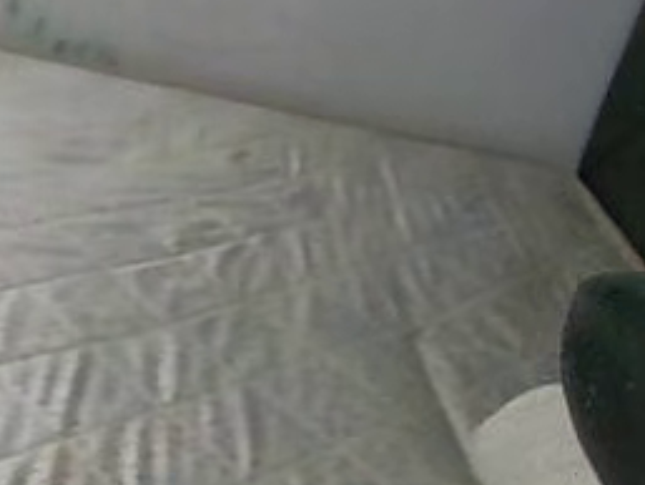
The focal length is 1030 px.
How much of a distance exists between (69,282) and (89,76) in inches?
20.45

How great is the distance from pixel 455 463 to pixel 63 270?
380 millimetres

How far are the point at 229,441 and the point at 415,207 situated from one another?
1.777 ft

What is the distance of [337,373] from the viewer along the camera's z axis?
0.901 m

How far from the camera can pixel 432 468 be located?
2.711ft

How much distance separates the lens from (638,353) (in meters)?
0.094

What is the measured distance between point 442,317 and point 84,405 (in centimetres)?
41.1

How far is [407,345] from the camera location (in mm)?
973

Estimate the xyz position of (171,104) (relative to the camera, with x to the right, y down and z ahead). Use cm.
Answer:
(-19.7, -18.3, 133.5)

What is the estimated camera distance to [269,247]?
3.493ft

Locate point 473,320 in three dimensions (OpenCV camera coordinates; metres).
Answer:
(0.149, 0.077, 1.049)

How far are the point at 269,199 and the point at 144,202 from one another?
15.5 cm

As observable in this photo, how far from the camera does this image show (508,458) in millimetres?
769

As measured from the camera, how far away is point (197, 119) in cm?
131.4

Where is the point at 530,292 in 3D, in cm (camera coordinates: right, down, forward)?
(22.0, 5.3, 112.8)

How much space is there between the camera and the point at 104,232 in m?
0.997

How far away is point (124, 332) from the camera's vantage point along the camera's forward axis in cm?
85.6
